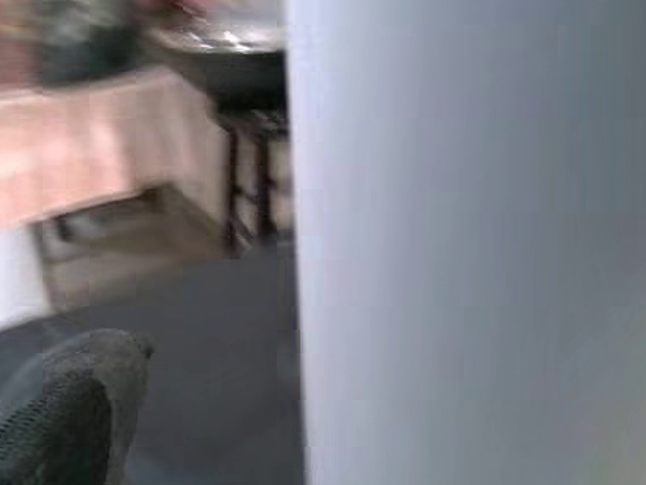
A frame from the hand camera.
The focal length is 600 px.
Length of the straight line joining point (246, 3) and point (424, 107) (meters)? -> 0.874 meters
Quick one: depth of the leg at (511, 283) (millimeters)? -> The leg at (511, 283) sits about 54 millimeters away.
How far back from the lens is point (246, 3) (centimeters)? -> Roughly 85.7 centimeters.
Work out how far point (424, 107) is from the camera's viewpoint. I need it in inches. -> 2.2 inches, roughly.
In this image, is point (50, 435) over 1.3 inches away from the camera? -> yes
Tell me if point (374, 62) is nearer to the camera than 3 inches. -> yes
